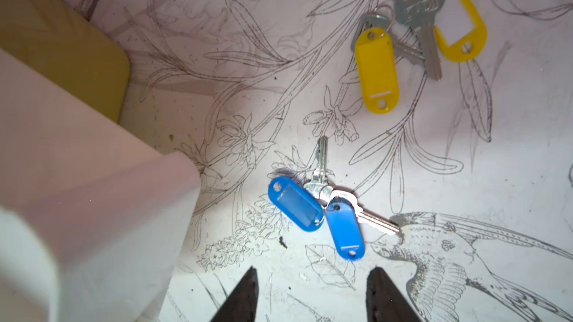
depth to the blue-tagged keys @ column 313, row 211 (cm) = 17.3
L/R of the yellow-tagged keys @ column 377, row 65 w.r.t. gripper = right
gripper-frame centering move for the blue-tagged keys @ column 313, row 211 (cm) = left 0.2 and down 2.7
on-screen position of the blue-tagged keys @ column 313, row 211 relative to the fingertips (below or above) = above
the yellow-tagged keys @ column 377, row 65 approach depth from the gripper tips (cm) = 8.6
